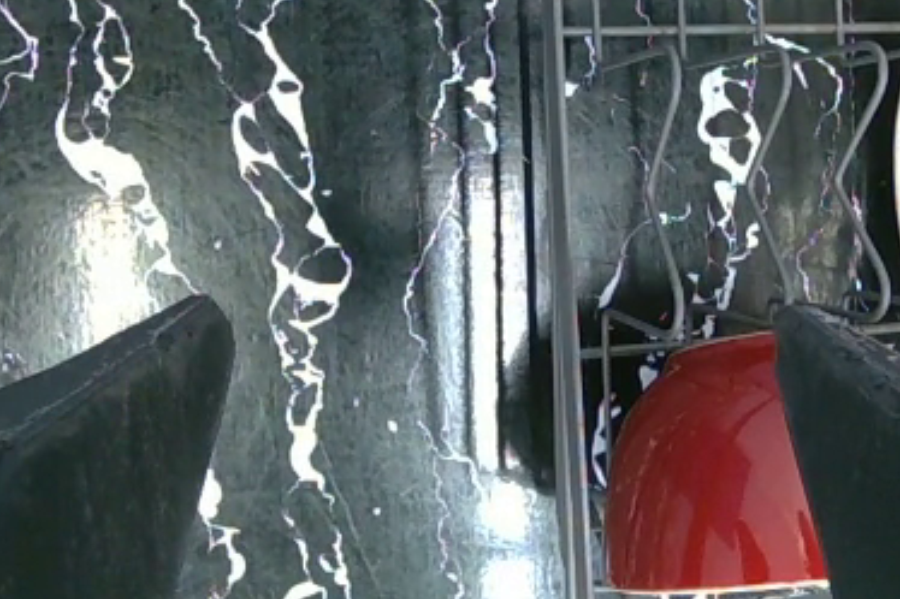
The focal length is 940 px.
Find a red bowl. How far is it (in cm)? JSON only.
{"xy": [703, 501], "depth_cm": 23.7}
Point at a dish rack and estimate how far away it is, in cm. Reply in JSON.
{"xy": [848, 56], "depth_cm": 35.7}
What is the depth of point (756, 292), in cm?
35.1
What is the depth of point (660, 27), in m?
0.34
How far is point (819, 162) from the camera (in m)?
0.35
